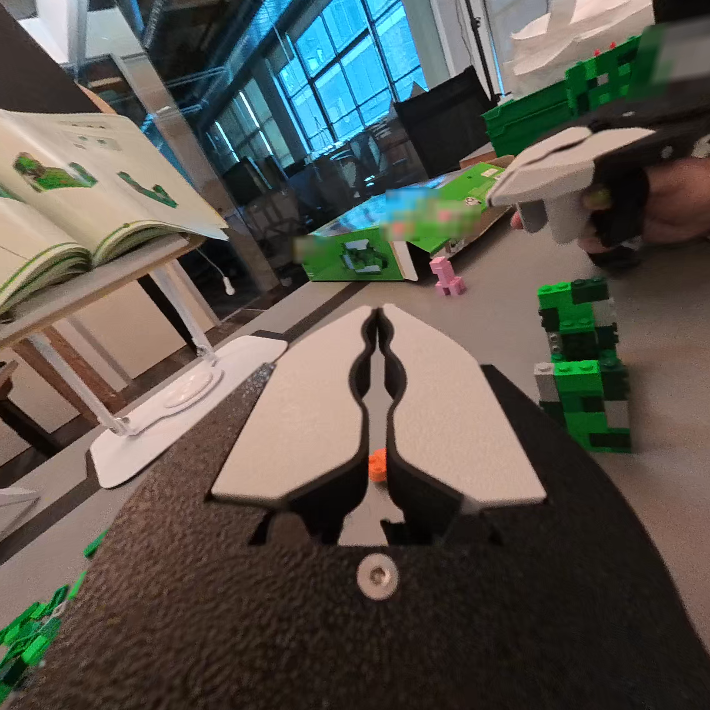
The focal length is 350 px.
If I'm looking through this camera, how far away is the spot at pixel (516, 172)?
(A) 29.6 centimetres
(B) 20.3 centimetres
(B)
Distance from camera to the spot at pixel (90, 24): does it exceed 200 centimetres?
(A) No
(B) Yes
(B)
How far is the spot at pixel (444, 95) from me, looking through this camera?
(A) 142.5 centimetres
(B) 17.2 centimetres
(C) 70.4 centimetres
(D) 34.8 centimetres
(A)
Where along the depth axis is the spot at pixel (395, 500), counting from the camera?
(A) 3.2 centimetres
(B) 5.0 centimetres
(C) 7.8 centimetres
(C)
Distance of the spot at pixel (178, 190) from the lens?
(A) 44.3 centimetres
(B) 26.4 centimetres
(A)
